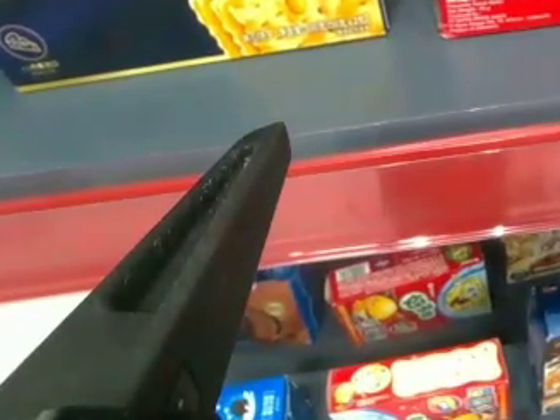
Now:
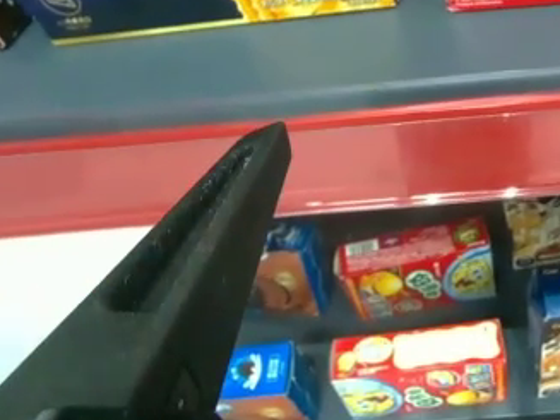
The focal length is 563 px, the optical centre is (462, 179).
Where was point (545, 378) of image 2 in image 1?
[548, 395]
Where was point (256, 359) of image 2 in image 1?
[249, 396]
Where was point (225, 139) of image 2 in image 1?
hidden
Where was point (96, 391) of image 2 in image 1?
on the gripper
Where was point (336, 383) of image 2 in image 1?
[334, 415]
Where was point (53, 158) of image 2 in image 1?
[25, 219]
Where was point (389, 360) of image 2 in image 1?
[388, 389]
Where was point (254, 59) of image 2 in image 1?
[239, 99]
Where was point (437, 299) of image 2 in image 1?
[432, 319]
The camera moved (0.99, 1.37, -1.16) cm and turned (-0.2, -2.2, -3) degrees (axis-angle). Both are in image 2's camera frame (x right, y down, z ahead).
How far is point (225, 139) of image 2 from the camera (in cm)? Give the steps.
In image 1: hidden, so can't triangulate
Depth by eye ≈ 21.6 cm
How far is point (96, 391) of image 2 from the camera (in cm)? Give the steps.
In image 1: it moves with the camera, so can't triangulate
Depth by eye ≈ 6.7 cm
